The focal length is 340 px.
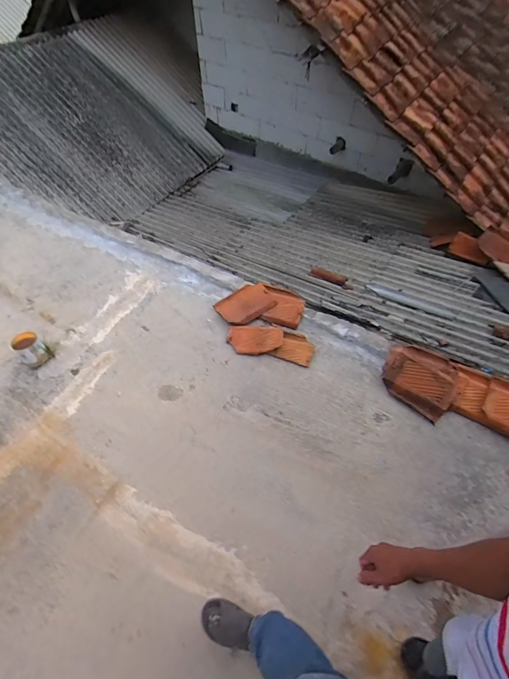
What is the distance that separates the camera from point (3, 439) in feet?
4.795

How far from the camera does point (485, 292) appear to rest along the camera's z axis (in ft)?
7.348

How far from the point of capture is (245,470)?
1.384m

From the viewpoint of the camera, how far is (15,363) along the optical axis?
1673 millimetres

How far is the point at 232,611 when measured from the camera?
1.050m

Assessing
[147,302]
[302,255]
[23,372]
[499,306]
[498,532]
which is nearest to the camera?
[498,532]

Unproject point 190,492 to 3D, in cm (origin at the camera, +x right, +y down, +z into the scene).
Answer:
(-25.0, 59.6, 132.4)

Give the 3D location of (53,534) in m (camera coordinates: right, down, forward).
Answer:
(-0.746, 0.722, 1.264)

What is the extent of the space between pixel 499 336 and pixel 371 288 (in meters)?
0.846

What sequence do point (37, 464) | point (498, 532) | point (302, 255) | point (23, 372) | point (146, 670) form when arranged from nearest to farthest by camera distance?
point (146, 670)
point (498, 532)
point (37, 464)
point (23, 372)
point (302, 255)

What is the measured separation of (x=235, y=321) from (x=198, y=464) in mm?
738

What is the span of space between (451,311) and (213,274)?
5.063ft

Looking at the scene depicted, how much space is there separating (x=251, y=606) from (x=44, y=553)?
0.761 metres

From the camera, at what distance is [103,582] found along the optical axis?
116.2 cm

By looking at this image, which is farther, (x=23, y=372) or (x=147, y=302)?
(x=147, y=302)

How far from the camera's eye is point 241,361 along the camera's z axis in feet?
5.509

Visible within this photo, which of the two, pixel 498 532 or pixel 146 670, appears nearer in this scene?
pixel 146 670

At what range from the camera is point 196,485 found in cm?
133.9

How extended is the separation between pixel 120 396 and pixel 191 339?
0.443 metres

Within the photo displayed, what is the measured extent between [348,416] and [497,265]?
171.3 centimetres

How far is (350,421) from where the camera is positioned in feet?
4.946

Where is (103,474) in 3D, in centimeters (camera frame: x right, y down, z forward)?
(-61.0, 54.5, 137.7)
